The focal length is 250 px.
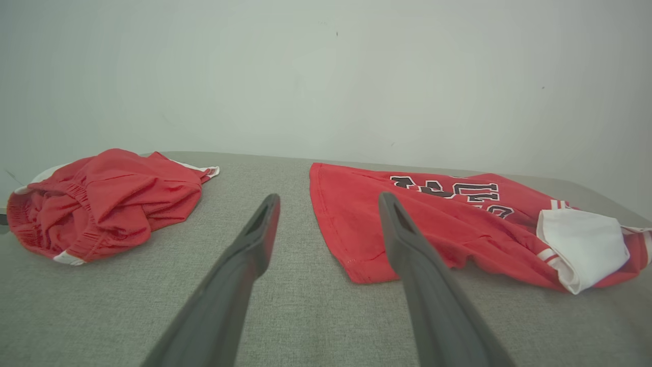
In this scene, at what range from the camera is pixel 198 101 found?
1.900 ft

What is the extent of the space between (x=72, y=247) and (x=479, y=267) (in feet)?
1.28

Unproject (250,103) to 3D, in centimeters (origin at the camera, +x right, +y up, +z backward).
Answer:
(-18.2, 21.5, -59.2)

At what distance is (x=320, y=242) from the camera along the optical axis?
26.8 cm

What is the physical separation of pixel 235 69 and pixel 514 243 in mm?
612

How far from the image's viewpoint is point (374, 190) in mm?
323

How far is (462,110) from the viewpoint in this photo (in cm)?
64.1

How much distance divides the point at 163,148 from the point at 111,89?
0.17 metres

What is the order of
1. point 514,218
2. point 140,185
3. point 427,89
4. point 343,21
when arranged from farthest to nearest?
point 427,89, point 343,21, point 514,218, point 140,185

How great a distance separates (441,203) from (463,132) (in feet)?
1.51

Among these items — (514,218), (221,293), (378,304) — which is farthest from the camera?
(514,218)

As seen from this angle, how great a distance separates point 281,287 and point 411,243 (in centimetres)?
17.3

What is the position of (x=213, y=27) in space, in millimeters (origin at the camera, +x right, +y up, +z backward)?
(-243, 356, -516)

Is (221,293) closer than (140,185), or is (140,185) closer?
(221,293)

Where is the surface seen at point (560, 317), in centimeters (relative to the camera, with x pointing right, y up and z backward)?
(22.9, -12.3, -22.6)

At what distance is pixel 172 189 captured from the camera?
11.04 inches

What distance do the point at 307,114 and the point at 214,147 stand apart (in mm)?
257

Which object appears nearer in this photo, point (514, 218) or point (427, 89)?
point (514, 218)

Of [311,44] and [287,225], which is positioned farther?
[311,44]

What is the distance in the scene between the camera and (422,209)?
0.29m

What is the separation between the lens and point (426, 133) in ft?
2.17

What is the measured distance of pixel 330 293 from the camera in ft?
0.73

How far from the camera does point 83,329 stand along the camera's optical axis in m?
0.18
